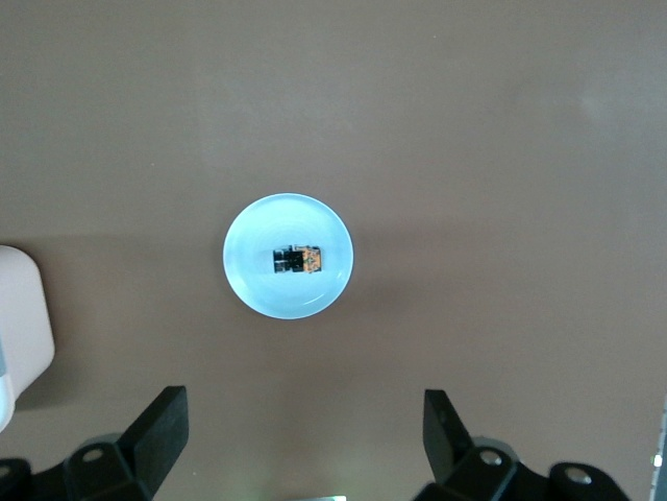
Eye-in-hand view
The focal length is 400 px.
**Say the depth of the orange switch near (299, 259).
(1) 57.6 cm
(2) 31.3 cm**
1

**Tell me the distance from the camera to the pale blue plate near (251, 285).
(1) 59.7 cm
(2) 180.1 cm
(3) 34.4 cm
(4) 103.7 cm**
1

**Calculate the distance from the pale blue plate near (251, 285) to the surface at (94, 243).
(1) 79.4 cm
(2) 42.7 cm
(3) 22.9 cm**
3

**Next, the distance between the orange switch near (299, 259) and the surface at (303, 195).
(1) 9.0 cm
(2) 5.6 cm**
1

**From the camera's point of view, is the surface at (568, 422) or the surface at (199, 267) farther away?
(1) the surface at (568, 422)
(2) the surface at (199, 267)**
1

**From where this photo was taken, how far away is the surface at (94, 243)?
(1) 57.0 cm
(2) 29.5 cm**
1

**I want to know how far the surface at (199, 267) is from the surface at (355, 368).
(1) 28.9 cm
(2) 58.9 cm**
1

